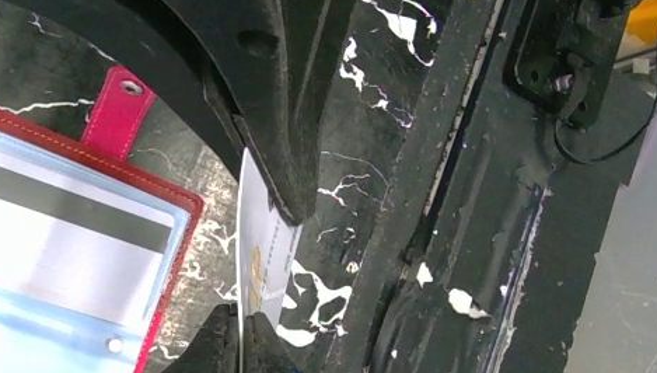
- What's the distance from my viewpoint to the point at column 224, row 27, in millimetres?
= 113
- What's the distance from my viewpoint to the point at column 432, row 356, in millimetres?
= 343
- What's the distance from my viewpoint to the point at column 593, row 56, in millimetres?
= 395
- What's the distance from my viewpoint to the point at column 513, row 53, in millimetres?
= 383
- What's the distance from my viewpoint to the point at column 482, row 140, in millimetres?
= 373
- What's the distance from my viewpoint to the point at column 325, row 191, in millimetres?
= 319
